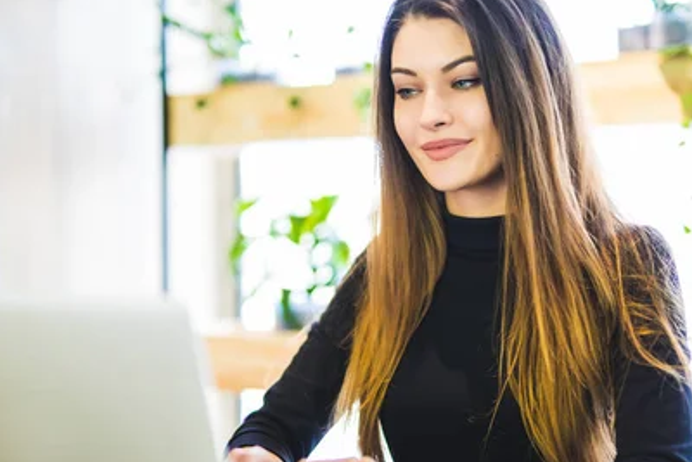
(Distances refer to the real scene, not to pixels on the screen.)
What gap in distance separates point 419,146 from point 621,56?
1119 millimetres

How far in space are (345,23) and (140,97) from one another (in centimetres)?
69

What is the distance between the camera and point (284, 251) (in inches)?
128

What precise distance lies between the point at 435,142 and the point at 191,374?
0.84 meters

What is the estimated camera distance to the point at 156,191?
365cm

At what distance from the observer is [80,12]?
348 centimetres

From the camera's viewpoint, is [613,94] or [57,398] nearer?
[57,398]

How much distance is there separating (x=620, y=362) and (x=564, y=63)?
434 mm

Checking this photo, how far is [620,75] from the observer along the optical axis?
2.64 metres

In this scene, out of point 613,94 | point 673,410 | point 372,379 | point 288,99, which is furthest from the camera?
point 288,99

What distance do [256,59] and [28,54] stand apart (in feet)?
1.98

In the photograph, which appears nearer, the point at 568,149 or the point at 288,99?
the point at 568,149

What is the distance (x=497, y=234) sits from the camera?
1729 mm

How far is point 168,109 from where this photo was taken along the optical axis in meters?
3.40

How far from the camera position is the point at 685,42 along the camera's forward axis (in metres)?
2.63

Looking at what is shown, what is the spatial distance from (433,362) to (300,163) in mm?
1890

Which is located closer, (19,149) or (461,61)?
(461,61)

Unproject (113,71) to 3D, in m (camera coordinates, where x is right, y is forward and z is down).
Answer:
(-0.66, 3.58, -0.45)

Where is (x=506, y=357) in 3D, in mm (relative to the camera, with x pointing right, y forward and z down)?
(208, 1622, 164)

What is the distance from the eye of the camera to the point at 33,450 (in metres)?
0.99

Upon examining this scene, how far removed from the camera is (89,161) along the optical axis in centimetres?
350

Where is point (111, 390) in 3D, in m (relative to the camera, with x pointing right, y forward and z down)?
(-0.17, 0.92, 0.12)

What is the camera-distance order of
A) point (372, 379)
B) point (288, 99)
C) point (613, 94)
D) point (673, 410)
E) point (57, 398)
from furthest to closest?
1. point (288, 99)
2. point (613, 94)
3. point (372, 379)
4. point (673, 410)
5. point (57, 398)
